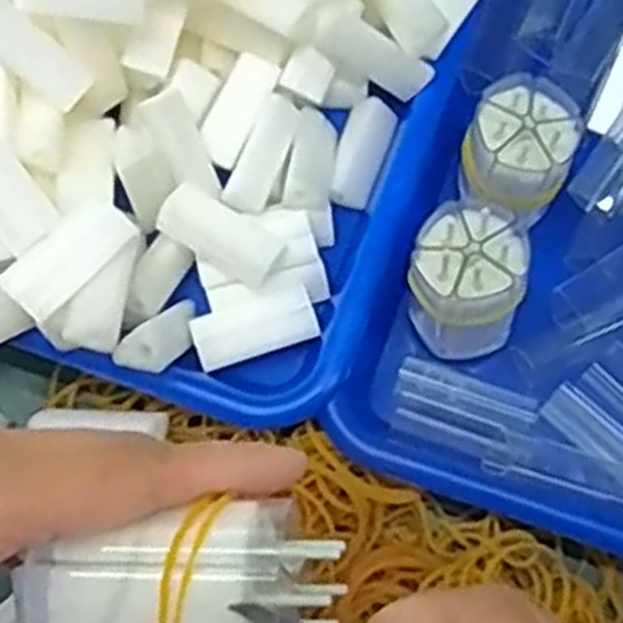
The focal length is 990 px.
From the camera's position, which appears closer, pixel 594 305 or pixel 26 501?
pixel 26 501

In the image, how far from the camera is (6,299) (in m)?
0.339

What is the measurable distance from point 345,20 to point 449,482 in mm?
182

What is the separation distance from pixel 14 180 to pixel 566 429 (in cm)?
21.5

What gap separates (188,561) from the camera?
0.231 m

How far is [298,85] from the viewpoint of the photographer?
0.392 metres

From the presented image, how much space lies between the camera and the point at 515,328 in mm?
380

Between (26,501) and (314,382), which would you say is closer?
(26,501)

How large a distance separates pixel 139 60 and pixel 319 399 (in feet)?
0.479

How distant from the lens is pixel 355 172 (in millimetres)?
400

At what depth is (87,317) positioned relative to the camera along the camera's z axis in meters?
0.340

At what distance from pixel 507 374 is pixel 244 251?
110 millimetres

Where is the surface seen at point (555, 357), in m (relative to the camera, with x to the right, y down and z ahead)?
(0.094, 0.018, 0.374)

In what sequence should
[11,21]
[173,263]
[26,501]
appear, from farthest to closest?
[173,263], [11,21], [26,501]

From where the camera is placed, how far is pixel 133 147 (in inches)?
14.49

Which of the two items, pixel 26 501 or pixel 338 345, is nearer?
pixel 26 501

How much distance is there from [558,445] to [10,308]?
0.653 ft

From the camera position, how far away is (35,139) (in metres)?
0.360

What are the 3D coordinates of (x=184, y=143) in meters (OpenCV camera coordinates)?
(-0.048, -0.064, 0.377)

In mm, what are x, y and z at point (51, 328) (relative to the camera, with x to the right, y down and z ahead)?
(-86, 5, 339)

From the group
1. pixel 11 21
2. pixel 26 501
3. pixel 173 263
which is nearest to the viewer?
pixel 26 501

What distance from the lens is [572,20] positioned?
41.2 centimetres

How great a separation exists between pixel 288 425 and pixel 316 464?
0.055ft
